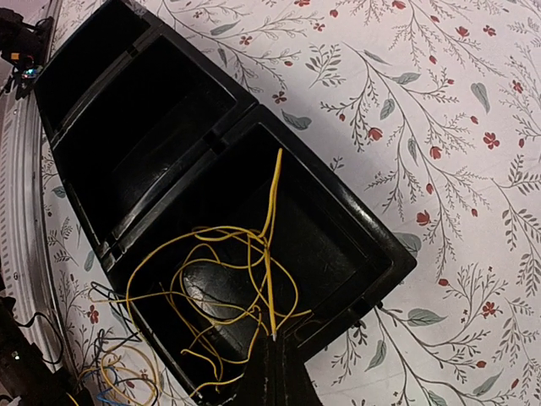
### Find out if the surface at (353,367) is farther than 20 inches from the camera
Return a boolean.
False

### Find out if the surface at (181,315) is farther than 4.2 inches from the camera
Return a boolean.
True

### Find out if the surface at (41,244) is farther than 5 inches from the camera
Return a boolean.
True

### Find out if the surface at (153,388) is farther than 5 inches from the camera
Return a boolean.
True

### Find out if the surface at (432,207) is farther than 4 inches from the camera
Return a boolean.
True

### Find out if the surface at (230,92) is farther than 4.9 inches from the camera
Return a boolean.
True

